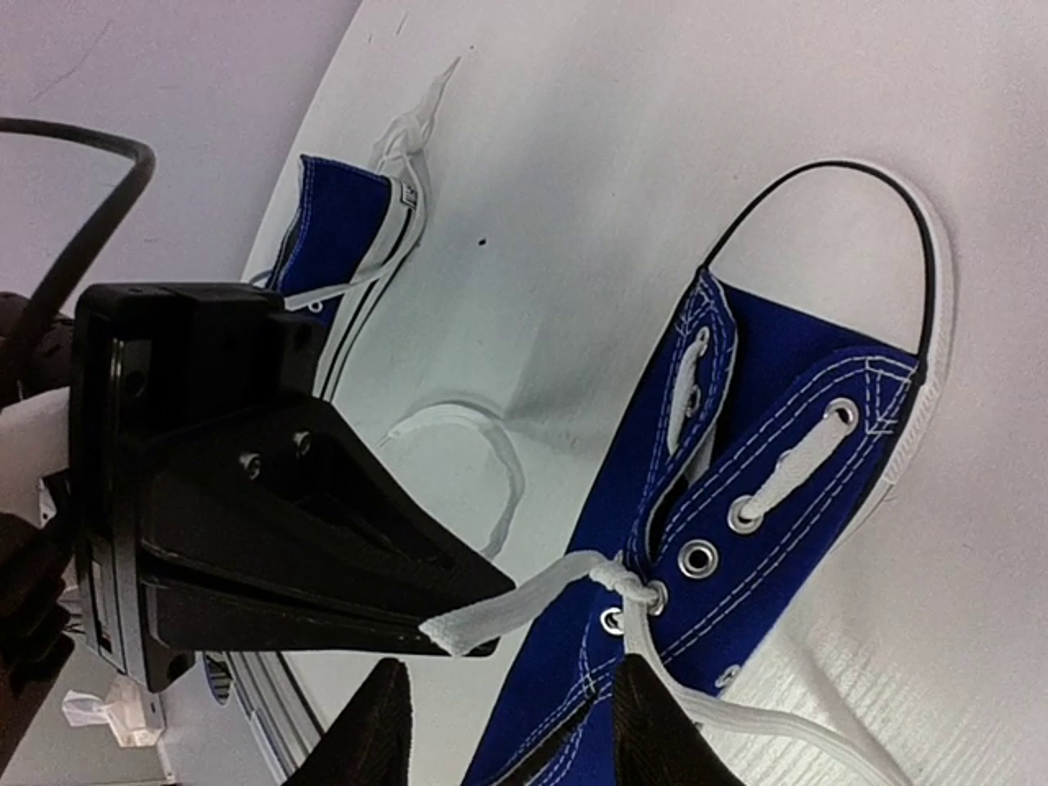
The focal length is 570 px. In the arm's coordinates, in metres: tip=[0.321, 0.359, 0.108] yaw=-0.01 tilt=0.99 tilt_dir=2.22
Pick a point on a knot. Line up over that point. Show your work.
Knot: at (619, 577)
Where the gripper would land: (658, 635)
Gap right in the image ≈ -0.010 m
Gap up in the image ≈ 0.015 m
Image right, in the arm's axes = (cos(yaw), sin(yaw)) = (cos(-0.01), sin(-0.01)) = (1.000, -0.010)
Image up, in the arm's axes = (-sin(yaw), cos(yaw)) = (0.010, 1.000)
Move = gap right · image right + gap up · image up = -0.010 · (1.000, -0.010) + 0.015 · (0.010, 1.000) = (-0.010, 0.015) m
Target = tip + move = (0.321, 0.359) + (-0.010, 0.015) = (0.311, 0.374) m
Length of the move = √((-0.010)² + 0.015²) = 0.018 m
Lined up before moving (within 0.02 m)? 0.018 < 0.02, so yes
